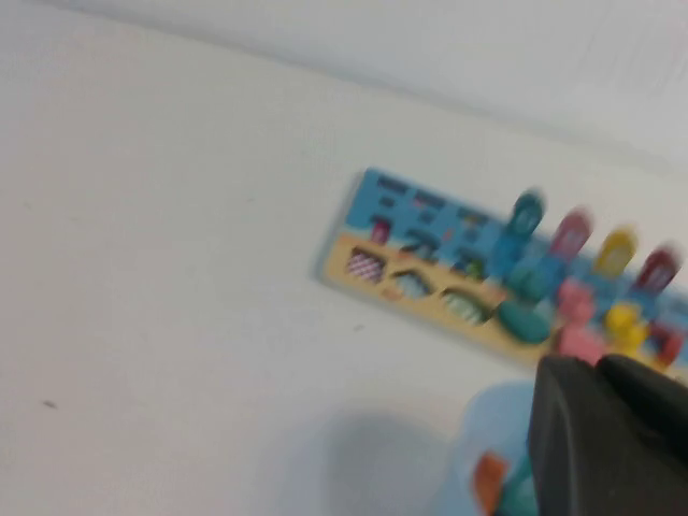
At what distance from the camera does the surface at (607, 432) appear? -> 82 millimetres
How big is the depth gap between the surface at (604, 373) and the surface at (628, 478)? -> 34 millimetres
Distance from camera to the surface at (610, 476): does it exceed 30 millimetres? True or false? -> true
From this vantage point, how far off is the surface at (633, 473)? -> 71 millimetres
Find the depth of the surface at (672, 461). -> 75 millimetres
